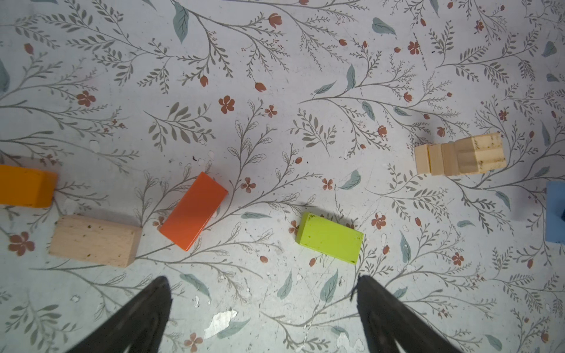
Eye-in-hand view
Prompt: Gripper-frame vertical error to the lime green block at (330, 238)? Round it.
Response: down by 5 centimetres

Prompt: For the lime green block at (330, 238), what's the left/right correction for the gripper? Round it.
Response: right by 6 centimetres

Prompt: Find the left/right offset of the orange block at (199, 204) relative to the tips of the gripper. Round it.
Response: left by 6 centimetres

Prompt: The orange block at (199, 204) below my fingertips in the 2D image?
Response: no

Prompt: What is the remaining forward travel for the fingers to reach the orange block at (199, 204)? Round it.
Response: around 9 centimetres

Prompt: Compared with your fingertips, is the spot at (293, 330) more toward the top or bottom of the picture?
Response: bottom

